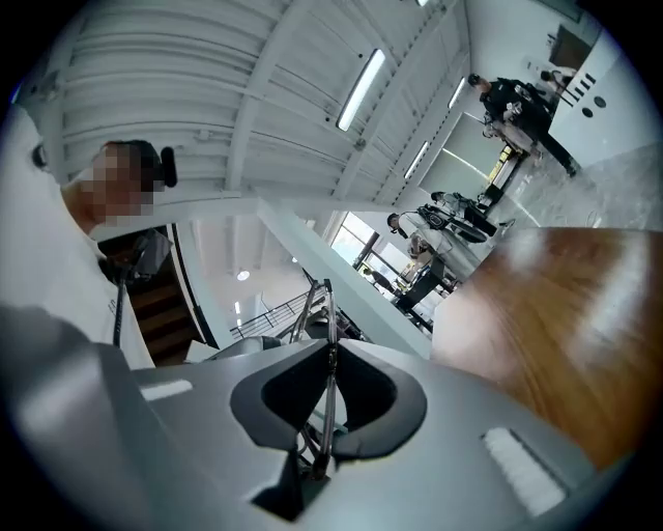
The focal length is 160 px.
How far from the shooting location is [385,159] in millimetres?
3169

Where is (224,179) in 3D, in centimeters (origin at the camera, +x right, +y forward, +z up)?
(-121.3, 140.7, 90.8)

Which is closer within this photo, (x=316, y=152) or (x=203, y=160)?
(x=203, y=160)

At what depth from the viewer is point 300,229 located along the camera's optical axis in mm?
1405

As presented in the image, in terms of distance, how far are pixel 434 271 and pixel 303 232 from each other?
122.8 cm

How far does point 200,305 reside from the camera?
0.763m

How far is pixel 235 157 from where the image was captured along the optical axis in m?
1.170

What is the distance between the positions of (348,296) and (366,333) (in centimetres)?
32.5

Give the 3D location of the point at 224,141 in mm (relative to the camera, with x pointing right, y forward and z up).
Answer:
(-1073, 1116, 1180)

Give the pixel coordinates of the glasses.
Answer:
(329, 310)

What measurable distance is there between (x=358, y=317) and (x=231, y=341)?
856mm

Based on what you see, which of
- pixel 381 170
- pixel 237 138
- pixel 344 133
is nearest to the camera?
pixel 237 138

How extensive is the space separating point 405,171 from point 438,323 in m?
4.368

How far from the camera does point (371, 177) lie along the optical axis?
130.90 inches

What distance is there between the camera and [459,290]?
2.174 ft

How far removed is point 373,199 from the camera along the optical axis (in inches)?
163.79

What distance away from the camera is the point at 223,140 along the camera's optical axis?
1103mm

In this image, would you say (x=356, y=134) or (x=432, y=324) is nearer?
(x=432, y=324)
